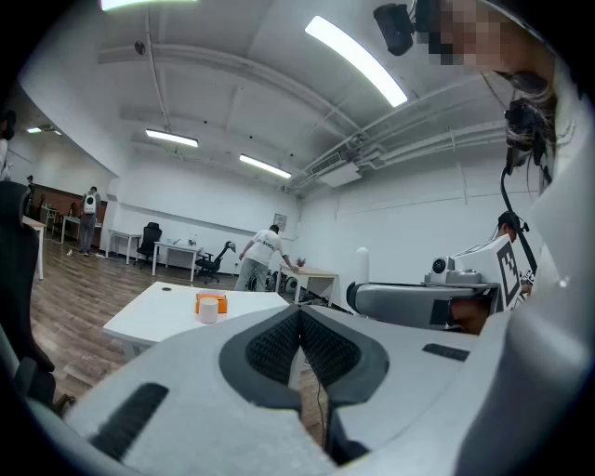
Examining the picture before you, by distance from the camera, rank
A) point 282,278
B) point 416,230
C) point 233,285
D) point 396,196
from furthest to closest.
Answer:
point 282,278
point 233,285
point 396,196
point 416,230

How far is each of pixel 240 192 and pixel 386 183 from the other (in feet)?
12.66

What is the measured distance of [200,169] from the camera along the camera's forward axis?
11.060 ft

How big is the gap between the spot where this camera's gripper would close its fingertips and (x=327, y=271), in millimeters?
3180

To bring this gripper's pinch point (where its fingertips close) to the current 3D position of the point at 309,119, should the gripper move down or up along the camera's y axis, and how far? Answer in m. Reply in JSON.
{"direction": "up", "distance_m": 2.202}

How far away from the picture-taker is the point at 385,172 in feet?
7.94

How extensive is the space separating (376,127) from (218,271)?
5.06 meters

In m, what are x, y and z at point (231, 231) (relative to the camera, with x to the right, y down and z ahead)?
(-1.962, -0.182, 3.935)

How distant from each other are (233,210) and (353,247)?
11.231ft

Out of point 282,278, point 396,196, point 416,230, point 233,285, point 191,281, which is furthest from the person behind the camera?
point 282,278

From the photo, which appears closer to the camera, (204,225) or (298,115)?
(298,115)

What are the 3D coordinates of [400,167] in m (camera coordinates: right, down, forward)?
(1.921, -1.310, 2.148)

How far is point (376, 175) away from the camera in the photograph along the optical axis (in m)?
2.60

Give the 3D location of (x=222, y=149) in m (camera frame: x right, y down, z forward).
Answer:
(-1.941, -2.267, 3.014)

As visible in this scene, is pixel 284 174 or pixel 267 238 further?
pixel 284 174

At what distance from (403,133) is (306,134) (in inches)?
73.31

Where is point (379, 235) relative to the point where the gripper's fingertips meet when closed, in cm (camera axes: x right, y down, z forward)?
(148.1, -8.0, 224.7)

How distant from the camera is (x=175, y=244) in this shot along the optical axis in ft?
8.56

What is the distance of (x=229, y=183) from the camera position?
12.562 feet

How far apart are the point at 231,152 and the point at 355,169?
307.9 cm

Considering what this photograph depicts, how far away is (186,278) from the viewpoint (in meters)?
2.71

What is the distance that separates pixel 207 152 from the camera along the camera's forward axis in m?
3.08

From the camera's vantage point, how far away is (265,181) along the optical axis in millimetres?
4374

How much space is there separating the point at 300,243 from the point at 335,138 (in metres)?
3.08

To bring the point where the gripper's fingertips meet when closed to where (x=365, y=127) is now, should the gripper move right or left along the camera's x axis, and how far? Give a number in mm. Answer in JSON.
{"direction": "right", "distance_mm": 1044}

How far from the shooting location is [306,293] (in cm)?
356.3

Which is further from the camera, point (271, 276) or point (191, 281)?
point (271, 276)
